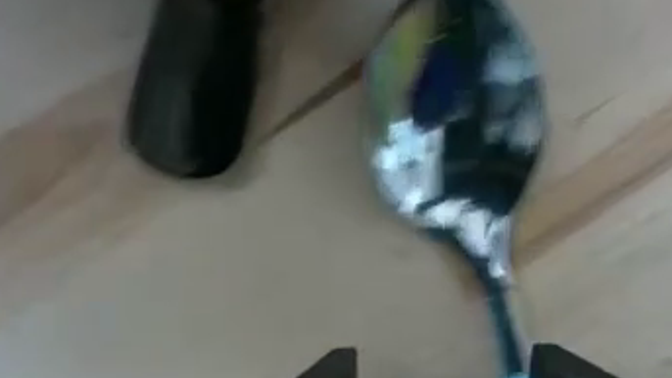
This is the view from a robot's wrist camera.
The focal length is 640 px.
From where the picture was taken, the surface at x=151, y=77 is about 0.10 m away.
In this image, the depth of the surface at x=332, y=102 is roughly 0.11 m.
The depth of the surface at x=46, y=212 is 0.11 m.
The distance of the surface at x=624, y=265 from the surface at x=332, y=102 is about 0.06 m.
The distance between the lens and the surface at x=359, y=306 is 0.11 m.
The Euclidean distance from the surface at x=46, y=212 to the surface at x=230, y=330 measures 0.04 m.
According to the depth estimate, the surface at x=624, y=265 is 0.11 m from the camera.
